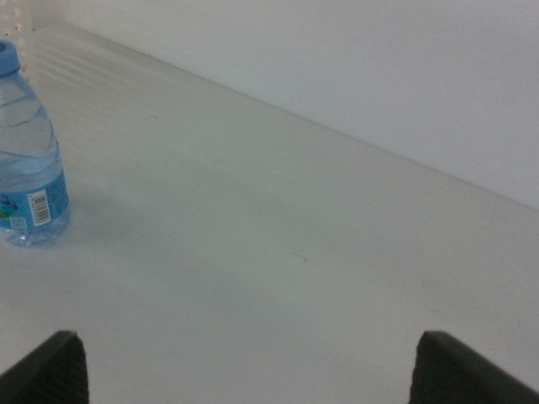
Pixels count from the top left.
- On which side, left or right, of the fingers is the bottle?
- Left.
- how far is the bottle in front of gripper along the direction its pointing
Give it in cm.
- Approx. 30.0 cm.
